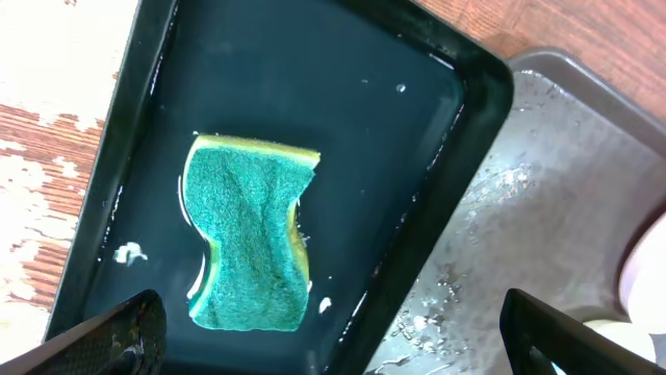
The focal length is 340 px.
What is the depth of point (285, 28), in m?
0.18
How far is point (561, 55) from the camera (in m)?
0.21
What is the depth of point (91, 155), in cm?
18.0
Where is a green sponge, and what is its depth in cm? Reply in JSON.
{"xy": [248, 175], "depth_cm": 17.4}
